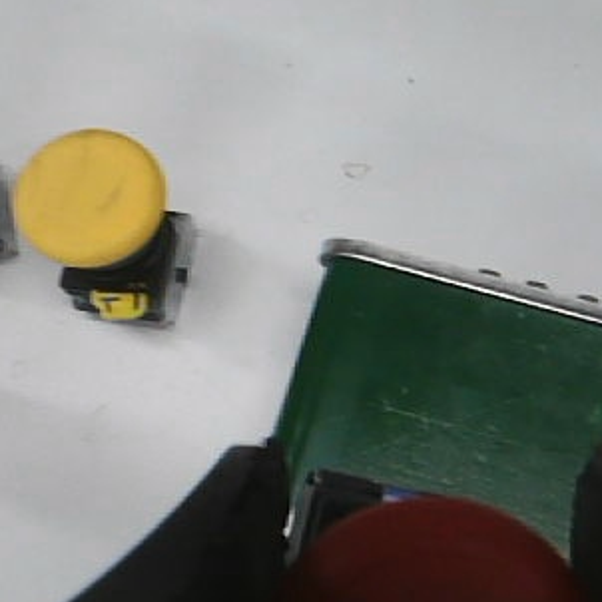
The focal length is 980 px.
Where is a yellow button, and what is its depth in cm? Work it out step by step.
Location: (92, 190)
Edges: (40, 249), (143, 146)
Apparent span = sqrt((143 - 40)^2 + (249 - 146)^2) = 146 px
True span ≈ 3.7 cm
Distance from the camera = focal length * true span / apparent span = 980 * 3.7 / 146 = 24.8 cm
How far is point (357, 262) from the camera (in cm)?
26.1
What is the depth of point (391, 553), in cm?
10.6
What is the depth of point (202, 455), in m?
0.312
